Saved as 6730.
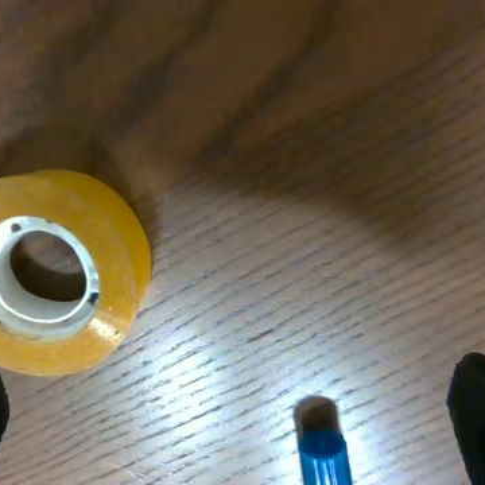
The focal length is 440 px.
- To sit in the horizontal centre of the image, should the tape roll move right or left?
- Right
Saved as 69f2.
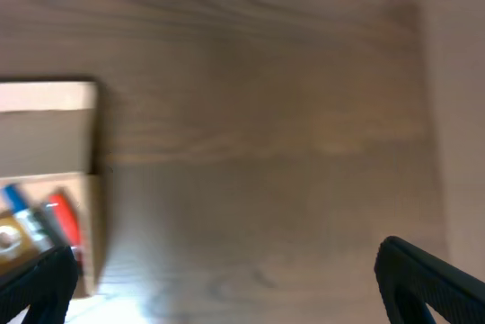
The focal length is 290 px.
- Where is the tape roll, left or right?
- Left
